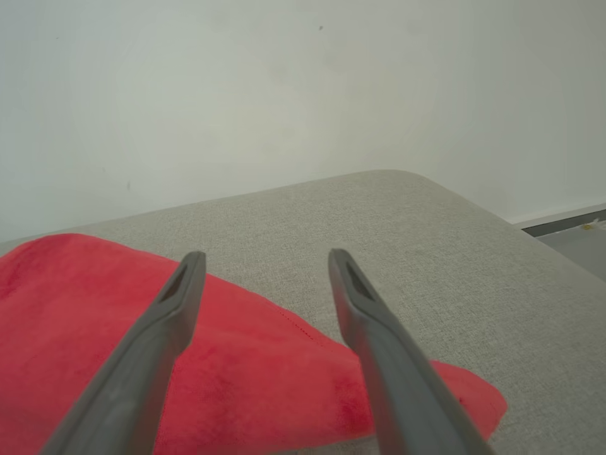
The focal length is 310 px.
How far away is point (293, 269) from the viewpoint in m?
0.269

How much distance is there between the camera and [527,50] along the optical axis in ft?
2.055

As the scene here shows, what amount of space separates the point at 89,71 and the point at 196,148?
0.647 feet

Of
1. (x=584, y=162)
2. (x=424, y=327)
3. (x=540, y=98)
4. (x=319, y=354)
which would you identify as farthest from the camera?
(x=584, y=162)

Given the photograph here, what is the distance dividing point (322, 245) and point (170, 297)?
22.1cm

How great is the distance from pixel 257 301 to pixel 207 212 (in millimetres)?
199

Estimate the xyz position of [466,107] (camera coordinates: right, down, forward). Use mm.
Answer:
(323, -237, 645)

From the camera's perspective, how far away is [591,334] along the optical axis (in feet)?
0.658

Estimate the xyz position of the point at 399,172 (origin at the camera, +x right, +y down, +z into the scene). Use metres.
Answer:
(0.152, -0.087, 0.508)

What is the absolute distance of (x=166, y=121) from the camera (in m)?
0.527

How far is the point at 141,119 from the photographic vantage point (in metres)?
0.515

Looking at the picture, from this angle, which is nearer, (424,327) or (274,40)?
(424,327)

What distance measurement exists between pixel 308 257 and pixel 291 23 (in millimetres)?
426

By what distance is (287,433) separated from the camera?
14.4cm

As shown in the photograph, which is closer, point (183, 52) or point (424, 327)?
point (424, 327)

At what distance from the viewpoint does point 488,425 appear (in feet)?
0.496

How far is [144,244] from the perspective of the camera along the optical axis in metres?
0.323
